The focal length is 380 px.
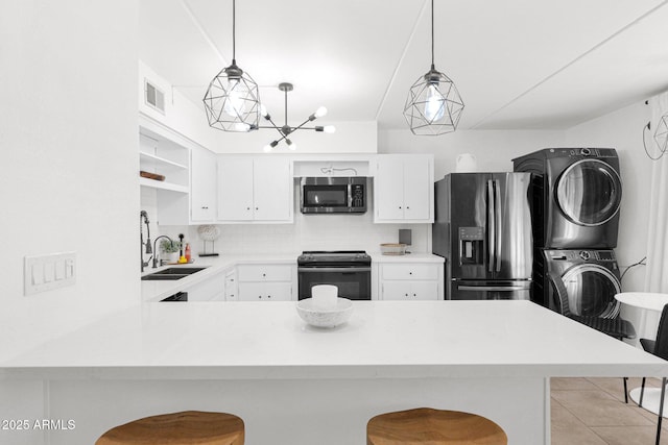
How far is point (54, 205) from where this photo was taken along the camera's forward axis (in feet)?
3.96

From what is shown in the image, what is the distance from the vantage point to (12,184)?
41.2 inches

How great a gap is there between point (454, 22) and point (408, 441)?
7.16 feet

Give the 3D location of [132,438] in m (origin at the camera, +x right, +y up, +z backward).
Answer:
(-0.53, -0.57, -0.98)

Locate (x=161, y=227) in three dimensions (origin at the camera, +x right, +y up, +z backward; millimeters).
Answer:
(-1703, -51, -3701)

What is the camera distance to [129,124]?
167 cm

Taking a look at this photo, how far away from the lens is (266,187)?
14.2ft

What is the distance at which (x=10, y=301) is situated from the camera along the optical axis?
1053 millimetres

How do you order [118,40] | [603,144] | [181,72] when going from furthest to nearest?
[603,144] > [181,72] > [118,40]

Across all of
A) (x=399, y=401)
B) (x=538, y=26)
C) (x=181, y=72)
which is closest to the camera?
(x=399, y=401)

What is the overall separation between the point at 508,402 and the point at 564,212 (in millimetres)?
2978

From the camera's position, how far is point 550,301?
12.0 ft

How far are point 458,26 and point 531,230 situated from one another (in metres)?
2.34

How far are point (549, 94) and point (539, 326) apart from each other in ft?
9.42

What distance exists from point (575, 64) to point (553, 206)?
1.41 metres

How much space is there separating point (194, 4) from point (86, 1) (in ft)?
2.44

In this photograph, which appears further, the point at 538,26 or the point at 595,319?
the point at 595,319

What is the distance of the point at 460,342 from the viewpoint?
1.18 m

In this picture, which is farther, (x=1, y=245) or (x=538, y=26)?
(x=538, y=26)

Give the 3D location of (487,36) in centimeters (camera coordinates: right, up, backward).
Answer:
(97, 117, -237)

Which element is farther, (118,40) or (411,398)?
(118,40)

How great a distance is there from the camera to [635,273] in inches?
144

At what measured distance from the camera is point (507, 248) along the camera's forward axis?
148 inches
